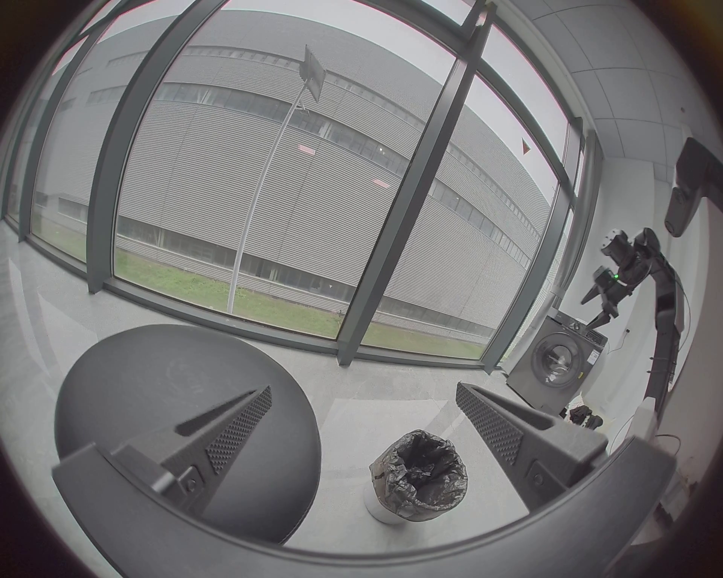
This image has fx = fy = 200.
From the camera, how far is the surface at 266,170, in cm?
67.8

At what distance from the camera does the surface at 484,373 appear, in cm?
152.9

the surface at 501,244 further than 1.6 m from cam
no

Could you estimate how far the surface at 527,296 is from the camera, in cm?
139.7

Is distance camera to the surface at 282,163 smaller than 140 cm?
yes

